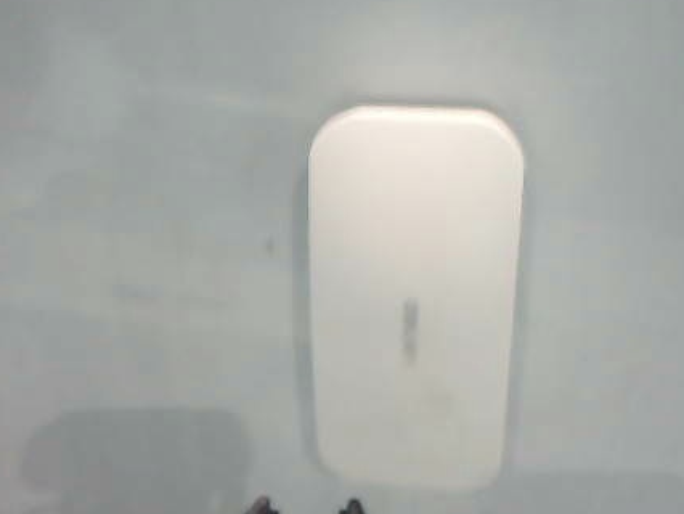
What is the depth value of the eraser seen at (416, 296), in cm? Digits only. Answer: 24.1
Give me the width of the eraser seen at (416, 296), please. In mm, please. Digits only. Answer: 70
